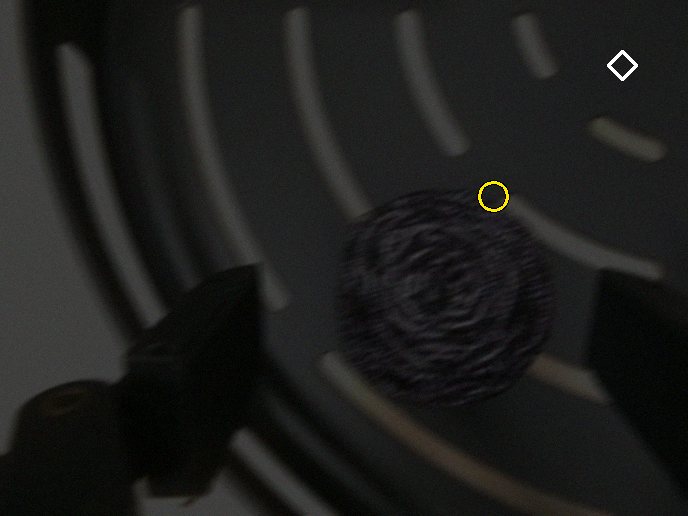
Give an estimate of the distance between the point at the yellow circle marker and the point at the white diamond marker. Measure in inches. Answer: 2.4
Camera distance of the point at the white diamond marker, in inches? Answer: 5.8
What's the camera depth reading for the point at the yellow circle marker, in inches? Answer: 5.9
